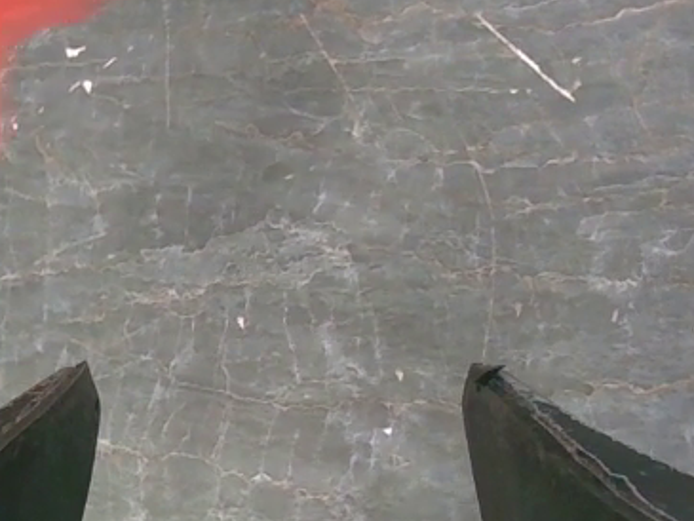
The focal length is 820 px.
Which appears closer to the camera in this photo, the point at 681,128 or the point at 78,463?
the point at 78,463

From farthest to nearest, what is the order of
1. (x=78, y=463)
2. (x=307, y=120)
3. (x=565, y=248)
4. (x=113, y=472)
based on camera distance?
(x=307, y=120) → (x=565, y=248) → (x=113, y=472) → (x=78, y=463)

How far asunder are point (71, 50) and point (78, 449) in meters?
0.346

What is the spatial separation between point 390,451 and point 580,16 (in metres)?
0.235

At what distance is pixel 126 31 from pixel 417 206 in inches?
7.29

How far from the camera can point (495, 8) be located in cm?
42.1

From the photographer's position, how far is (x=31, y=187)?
1.291ft

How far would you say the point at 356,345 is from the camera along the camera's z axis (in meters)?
0.349

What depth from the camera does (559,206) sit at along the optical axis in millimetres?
372

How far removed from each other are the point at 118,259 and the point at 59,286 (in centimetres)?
3.0

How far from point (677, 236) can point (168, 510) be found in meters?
0.243

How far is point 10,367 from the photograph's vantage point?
1.162 ft

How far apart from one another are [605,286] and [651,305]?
0.064ft

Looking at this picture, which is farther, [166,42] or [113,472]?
[166,42]

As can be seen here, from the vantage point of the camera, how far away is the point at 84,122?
40.8 cm

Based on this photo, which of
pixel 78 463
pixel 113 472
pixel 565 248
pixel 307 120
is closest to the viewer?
pixel 78 463

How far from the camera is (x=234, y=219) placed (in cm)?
37.9

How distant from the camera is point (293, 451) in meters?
0.332

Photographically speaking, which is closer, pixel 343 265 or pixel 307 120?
pixel 343 265

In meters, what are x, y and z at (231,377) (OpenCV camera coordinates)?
(-0.050, 0.050, 0.346)

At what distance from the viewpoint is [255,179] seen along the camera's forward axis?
0.387 m

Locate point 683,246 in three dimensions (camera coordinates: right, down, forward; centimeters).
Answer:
(14.2, -0.6, 36.0)

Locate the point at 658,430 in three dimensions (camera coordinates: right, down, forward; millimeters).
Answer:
(121, 67, 328)
